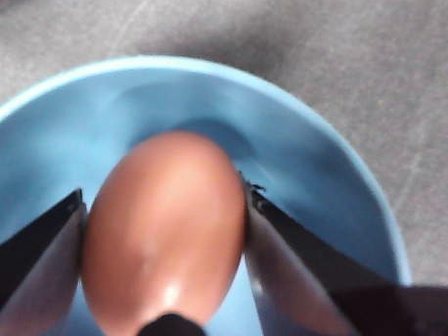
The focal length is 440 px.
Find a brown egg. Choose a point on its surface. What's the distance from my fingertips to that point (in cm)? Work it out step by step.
Where the fingertips would meet: at (164, 200), depth: about 13.4 cm
Brown egg: at (163, 236), depth: about 10.2 cm
Ahead = object depth - fingertip depth = 10.2 - 13.4 = -3.2 cm
Right of the fingertips: about 0.0 cm
Down from the fingertips: about 0.2 cm
Straight-line distance = sqrt(ahead^2 + right^2 + down^2) = sqrt((-3.2)^2 + 0.0^2 + 0.2^2) = 3.2 cm
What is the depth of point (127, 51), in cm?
16.1
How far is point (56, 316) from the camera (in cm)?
10.2
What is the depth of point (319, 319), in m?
0.081
